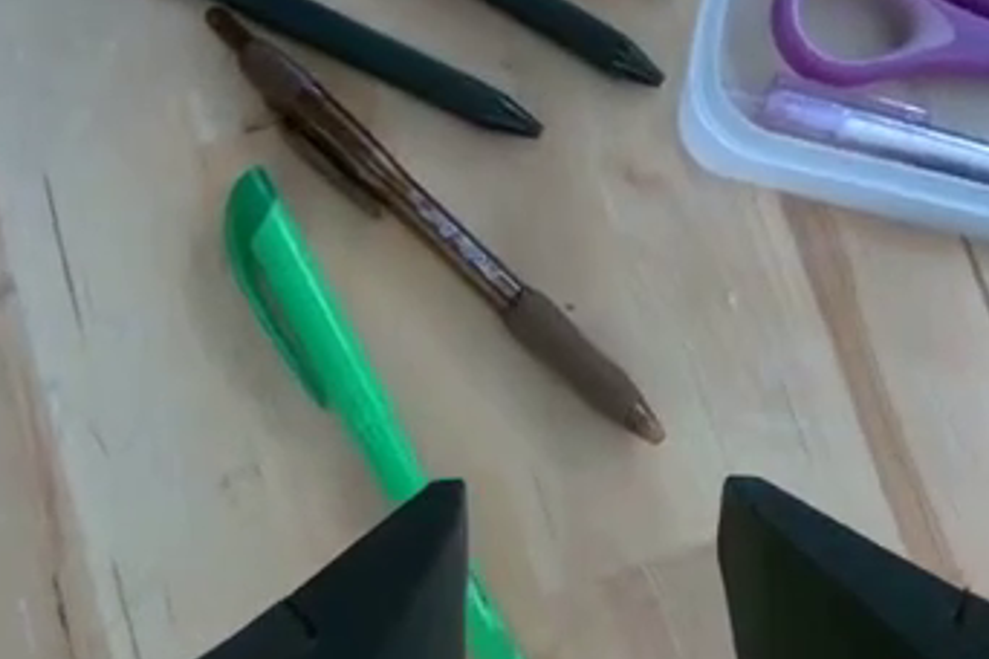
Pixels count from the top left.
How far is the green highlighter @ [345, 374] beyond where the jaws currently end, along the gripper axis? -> Something like 100 mm.
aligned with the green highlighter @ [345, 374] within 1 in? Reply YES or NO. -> NO
